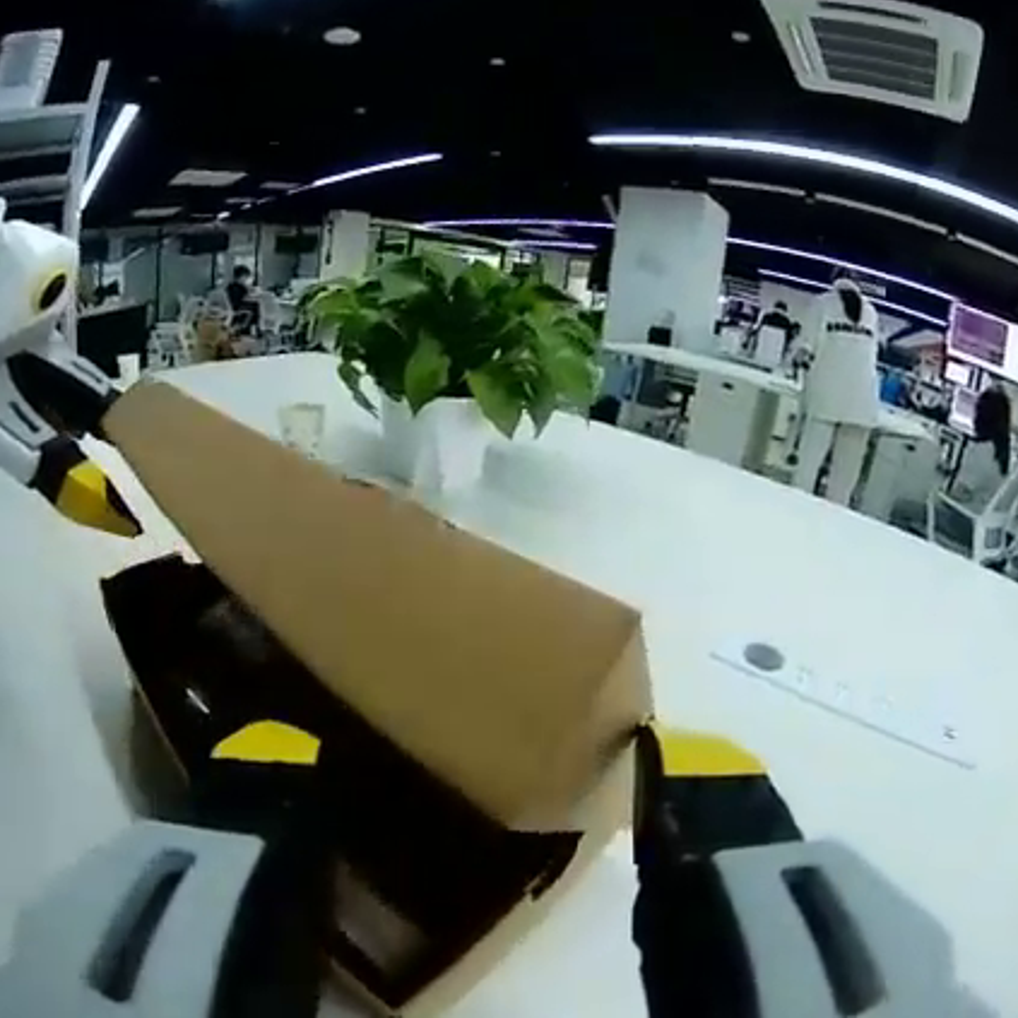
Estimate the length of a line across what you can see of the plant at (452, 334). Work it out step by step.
Real size: about 15.5 cm
Edges: (444, 397), (461, 265)
Size in pixels = sqrt((461 - 444)^2 + (397 - 265)^2) = 133 px
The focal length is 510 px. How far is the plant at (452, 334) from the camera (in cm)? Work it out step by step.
Depth = focal length * real size / size in pixels = 510 * 15.5 / 133 = 59.4 cm
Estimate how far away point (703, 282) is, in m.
4.740
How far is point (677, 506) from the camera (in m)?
0.695
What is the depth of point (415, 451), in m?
0.637
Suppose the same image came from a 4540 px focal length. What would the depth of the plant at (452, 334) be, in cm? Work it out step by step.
Depth = focal length * real size / size in pixels = 4540 * 15.5 / 133 = 529.1 cm
